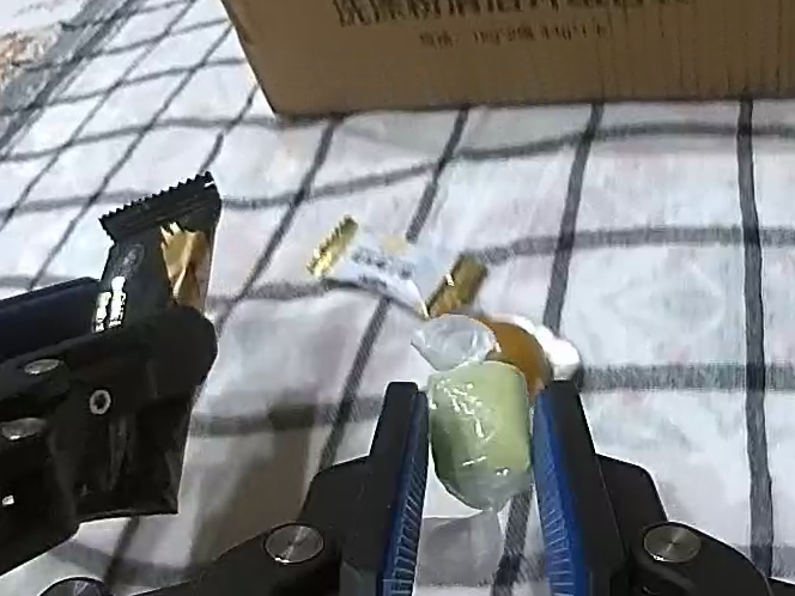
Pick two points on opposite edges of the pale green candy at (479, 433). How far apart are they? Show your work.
Actual span: about 2.7 cm
Opposite edges: (475, 363), (485, 509)
Span in pixels = sqrt((485 - 475)^2 + (509 - 363)^2) = 146 px
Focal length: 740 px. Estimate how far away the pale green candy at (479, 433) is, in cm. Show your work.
Distance = focal length * actual span / span in pixels = 740 * 2.7 / 146 = 13.7 cm
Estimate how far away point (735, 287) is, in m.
0.215
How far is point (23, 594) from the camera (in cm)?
17.9
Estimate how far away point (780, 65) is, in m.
0.256
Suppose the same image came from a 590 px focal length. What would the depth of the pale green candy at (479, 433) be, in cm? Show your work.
Distance = focal length * actual span / span in pixels = 590 * 2.7 / 146 = 10.9 cm
